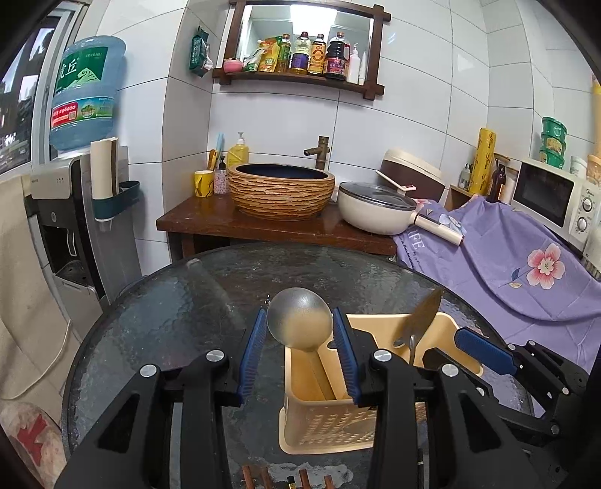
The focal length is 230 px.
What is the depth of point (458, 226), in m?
0.649
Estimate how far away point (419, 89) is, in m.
0.810
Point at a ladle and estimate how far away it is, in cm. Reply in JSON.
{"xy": [299, 320], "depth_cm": 11.4}
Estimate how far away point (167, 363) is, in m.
0.245
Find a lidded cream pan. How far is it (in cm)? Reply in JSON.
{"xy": [376, 209], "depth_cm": 65.5}
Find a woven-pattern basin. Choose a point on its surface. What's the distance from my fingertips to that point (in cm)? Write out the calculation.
Where the fingertips would meet: at (299, 313), depth ≈ 13.1 cm
Woven-pattern basin: at (281, 192), depth ≈ 64.7 cm
Forward = object depth − fingertip depth = 64.7 − 13.1 = 51.6 cm
Right of the fingertips ≈ -5.5 cm
Down from the fingertips ≈ -20.9 cm
Straight-line distance = √(forward² + right² + down²) = √(51.6² + (-5.5)² + (-20.9)²) = 55.9 cm
